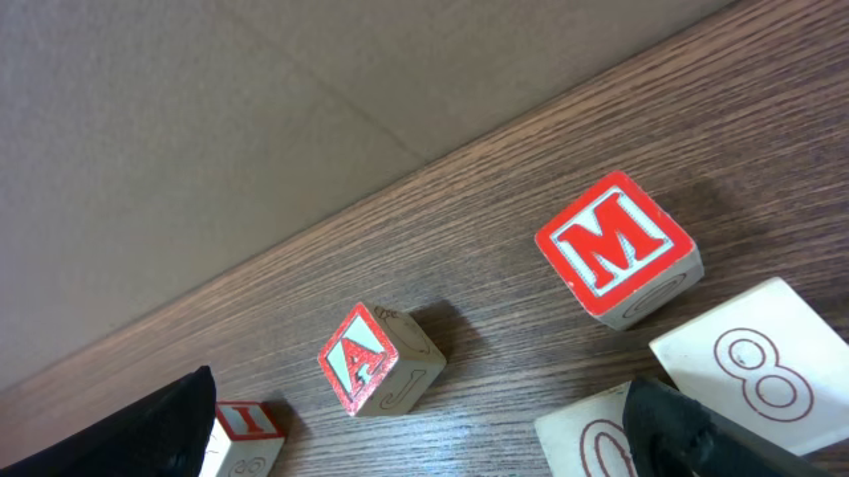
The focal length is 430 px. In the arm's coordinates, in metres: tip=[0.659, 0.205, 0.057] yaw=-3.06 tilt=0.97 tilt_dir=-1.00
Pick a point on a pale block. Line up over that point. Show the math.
Pale block: at (756, 358)
Where the gripper would land: (527, 401)
Gap right in the picture ≈ 0.063 m
Gap up in the picture ≈ 0.008 m
Picture right, in the arm's axes = (cos(yaw), sin(yaw)) = (cos(-3.06), sin(-3.06)) = (-0.997, -0.082)
Picture up, in the arm's axes = (-sin(yaw), cos(yaw)) = (0.082, -0.997)
Move = gap right × picture right + gap up × picture up = 0.063 × (-0.997, -0.082) + 0.008 × (0.082, -0.997) = (-0.062, -0.013) m
New position = tip + move = (0.659, 0.205) + (-0.062, -0.013) = (0.597, 0.192) m
Length of the move = √((-0.062)² + (-0.013)²) = 0.063 m
Lined up to begin with (within 0.02 m)? 0.063 ≥ 0.02, so no
